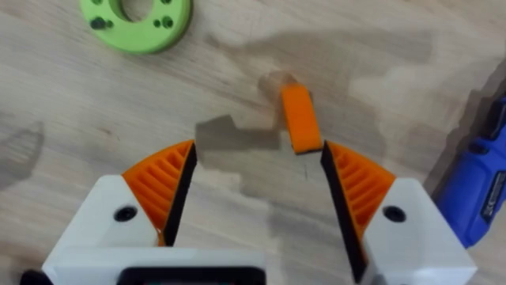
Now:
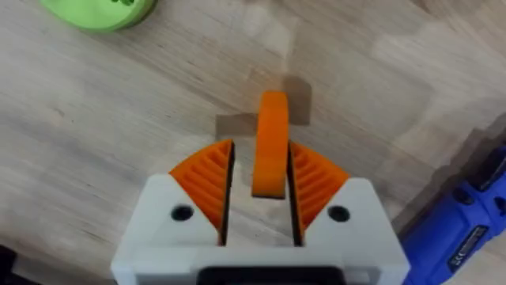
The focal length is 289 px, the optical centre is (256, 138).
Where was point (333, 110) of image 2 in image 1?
[345, 93]
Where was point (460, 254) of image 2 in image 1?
[490, 203]
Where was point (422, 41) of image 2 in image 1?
[408, 23]
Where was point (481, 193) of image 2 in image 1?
[493, 142]
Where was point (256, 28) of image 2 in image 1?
[270, 34]
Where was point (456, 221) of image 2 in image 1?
[478, 172]
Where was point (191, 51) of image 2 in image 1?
[218, 61]
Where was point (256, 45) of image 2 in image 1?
[272, 47]
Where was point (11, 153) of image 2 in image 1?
[63, 179]
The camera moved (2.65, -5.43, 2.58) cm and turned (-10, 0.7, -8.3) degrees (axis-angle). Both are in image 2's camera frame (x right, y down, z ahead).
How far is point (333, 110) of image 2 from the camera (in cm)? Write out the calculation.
Match in image 1: (345, 93)
Lens distortion: small
With the camera's turn undone = (345, 93) rotated by (10, -0.7, 8.3) degrees = (354, 54)
Parallax in y = 54 - 110 = -56 px
Pixels from centre = 54 - 138 = -84 px
Depth = (focal length * move down - pixels from centre * move ahead) / parallax = (289 * (-5.43) - (-84) * 2.58) / (-56) = (-1569.27 - (-216.72)) / (-56) = -1352.55 / (-56) = 24.2 cm
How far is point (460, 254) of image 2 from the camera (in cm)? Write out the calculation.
Match in image 1: (490, 203)
Lens distortion: small
With the camera's turn undone = (490, 203) rotated by (10, -0.7, 8.3) degrees = (469, 182)
Parallax in y = 182 - 254 = -72 px
Pixels from centre = 182 - 138 = 44 px
Depth = (focal length * move down - pixels from centre * move ahead) / parallax = (289 * (-5.43) - 44 * 2.58) / (-72) = (-1569.27 - 113.52) / (-72) = -1682.79 / (-72) = 23.4 cm
